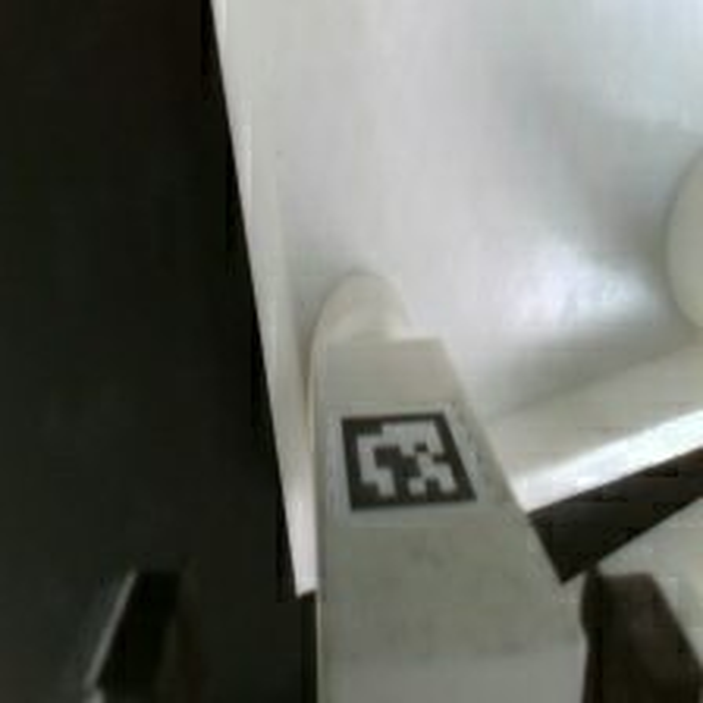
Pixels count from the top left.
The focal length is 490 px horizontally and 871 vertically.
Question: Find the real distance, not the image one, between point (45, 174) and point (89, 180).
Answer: 1.2 cm.

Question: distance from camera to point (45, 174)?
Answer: 14.4 cm.

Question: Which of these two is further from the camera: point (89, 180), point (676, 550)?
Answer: Point (676, 550).

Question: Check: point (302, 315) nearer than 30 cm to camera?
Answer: Yes.

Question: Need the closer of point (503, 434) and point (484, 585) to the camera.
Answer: Point (484, 585).

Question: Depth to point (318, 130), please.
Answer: 14.6 cm.

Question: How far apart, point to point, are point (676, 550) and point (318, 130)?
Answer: 14.2 cm.

